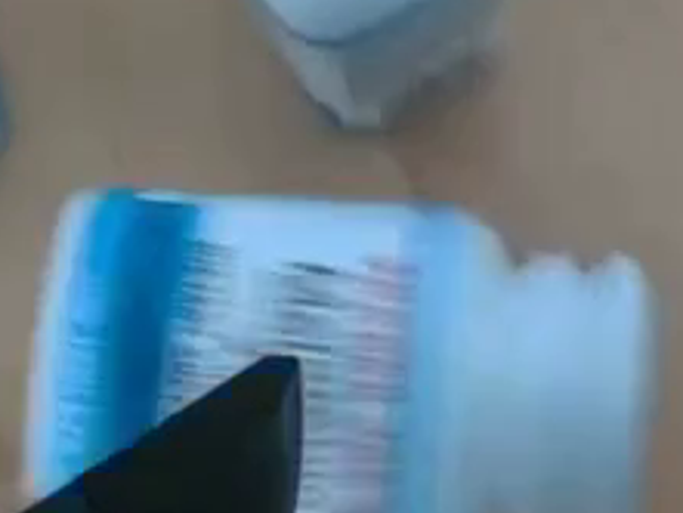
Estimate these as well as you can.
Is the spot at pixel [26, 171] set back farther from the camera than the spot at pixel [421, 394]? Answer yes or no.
yes
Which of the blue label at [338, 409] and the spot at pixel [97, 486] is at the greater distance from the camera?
the blue label at [338, 409]
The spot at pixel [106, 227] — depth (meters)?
0.14 metres
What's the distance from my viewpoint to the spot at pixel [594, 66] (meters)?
0.18 metres
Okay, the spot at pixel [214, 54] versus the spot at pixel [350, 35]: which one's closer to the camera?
the spot at pixel [350, 35]
